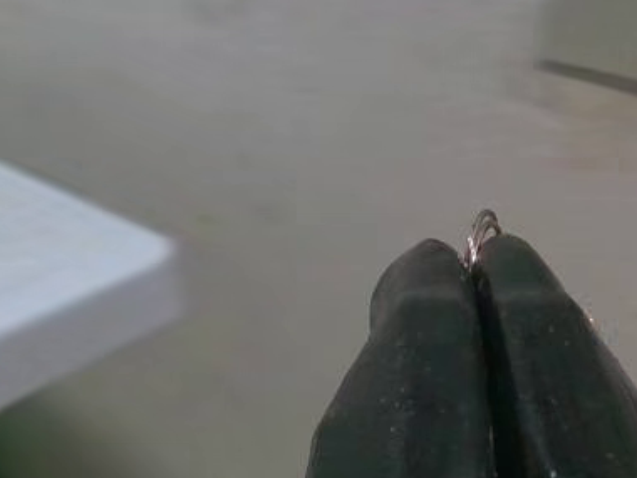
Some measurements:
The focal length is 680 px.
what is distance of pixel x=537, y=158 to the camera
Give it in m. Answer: 0.368 m.
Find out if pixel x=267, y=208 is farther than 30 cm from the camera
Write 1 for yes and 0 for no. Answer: 1
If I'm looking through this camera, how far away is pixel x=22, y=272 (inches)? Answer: 15.2 in.
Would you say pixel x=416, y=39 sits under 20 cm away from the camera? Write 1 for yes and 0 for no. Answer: 0
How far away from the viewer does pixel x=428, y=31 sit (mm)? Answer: 390 mm.
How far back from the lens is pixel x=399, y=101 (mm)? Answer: 419 mm.
